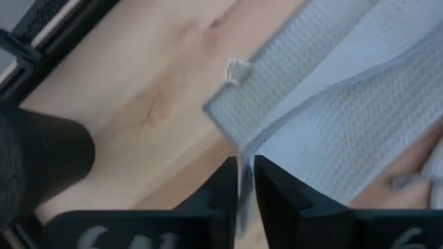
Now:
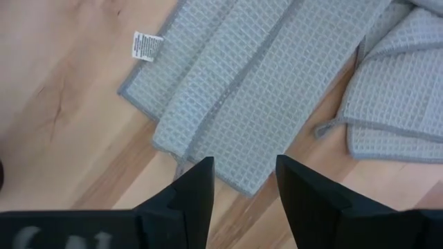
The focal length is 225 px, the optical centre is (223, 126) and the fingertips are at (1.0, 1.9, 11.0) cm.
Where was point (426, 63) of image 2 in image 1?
out of view
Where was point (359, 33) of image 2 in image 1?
out of view
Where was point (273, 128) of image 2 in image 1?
[345, 170]
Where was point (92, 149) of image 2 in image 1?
[169, 153]
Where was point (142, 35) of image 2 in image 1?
[235, 60]
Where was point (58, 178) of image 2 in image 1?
[135, 172]
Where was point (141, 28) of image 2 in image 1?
[234, 55]
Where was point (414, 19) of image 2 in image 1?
out of view
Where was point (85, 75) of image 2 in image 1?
[177, 88]
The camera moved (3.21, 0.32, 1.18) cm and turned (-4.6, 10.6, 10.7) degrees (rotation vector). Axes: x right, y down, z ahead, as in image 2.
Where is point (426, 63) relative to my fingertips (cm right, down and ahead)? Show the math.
In image 1: out of view, so can't triangulate
Depth: about 23.2 cm
Right of the camera: about 21.2 cm
Down from the camera: about -6.6 cm
From the fingertips = (right, down, depth) - fingertips = (21.2, -6.6, 23.2) - (1.0, 1.9, 11.0) = (20.2, -8.5, 12.2) cm
Between the fingers? no
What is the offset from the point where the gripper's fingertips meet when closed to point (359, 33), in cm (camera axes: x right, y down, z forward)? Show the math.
In image 1: out of view, so can't triangulate
Depth: about 21.5 cm
Right of the camera: about 13.2 cm
Down from the camera: about -9.0 cm
From the fingertips = (right, down, depth) - fingertips = (13.2, -9.0, 21.5) - (1.0, 1.9, 11.0) = (12.2, -10.9, 10.5) cm
Between the fingers? no
